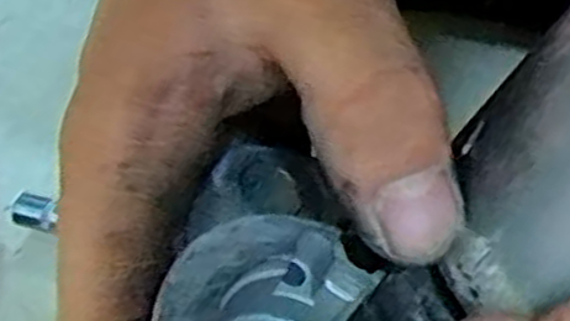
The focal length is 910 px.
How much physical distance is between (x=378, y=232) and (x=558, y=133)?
0.033 meters

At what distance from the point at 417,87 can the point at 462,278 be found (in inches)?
1.36

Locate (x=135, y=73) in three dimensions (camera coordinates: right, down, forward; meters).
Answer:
(-0.027, -0.016, 0.165)

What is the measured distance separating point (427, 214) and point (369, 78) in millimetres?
25

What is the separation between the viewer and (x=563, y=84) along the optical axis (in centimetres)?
14.3

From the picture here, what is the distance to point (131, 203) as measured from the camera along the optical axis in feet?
0.540

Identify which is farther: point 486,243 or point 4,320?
point 4,320

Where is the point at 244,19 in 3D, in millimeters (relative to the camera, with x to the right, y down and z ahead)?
(-7, -25, 163)

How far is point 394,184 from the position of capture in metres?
0.150

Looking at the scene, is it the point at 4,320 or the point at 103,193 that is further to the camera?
the point at 4,320

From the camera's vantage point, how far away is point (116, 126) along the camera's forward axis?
0.536 ft

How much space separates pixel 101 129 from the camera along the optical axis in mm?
164

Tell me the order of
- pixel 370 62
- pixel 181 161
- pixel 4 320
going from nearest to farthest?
pixel 370 62 < pixel 181 161 < pixel 4 320

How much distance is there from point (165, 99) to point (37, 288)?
6.51 inches

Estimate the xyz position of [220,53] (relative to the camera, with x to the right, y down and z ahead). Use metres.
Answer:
(-0.012, -0.020, 0.168)

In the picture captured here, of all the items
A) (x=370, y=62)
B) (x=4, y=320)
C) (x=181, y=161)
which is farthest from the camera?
(x=4, y=320)

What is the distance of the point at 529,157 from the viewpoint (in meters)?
0.145

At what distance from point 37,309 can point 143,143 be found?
15.9cm

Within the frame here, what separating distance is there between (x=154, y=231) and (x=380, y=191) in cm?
4.4

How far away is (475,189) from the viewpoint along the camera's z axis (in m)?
0.155

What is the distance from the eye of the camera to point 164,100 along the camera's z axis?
0.164 meters

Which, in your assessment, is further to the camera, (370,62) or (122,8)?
(122,8)

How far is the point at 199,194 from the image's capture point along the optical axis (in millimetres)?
176
